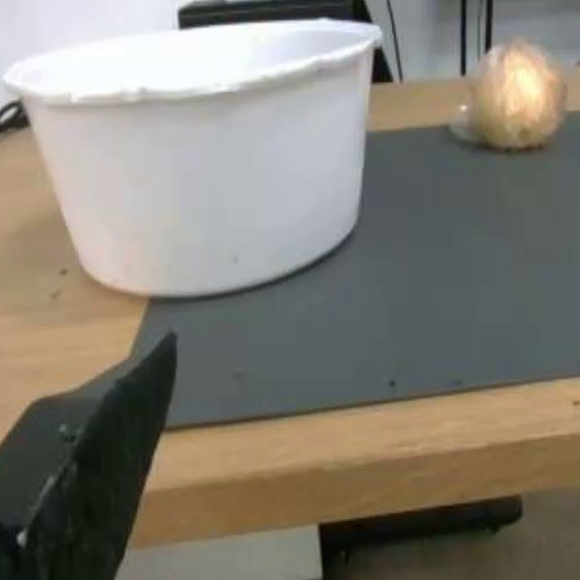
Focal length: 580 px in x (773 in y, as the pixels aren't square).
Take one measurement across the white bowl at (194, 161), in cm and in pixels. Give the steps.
Real size ≈ 18.2 cm
Opposite edges: (51, 177), (364, 144)
Size in the image = √((364 − 51)² + (177 − 144)²) = 315 px
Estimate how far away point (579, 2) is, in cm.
300.7
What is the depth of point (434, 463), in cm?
24.7
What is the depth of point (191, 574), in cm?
117.7
